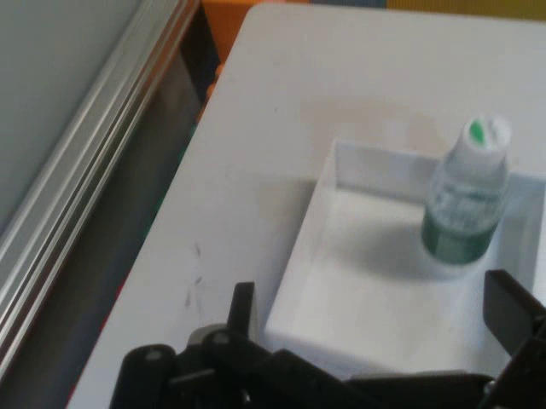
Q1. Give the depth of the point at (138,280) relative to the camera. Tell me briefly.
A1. About 0.539 meters from the camera.

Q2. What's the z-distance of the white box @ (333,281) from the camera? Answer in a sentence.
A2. It's 0.510 meters away.

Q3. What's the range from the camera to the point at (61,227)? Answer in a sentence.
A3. It's roughly 0.568 meters from the lens.

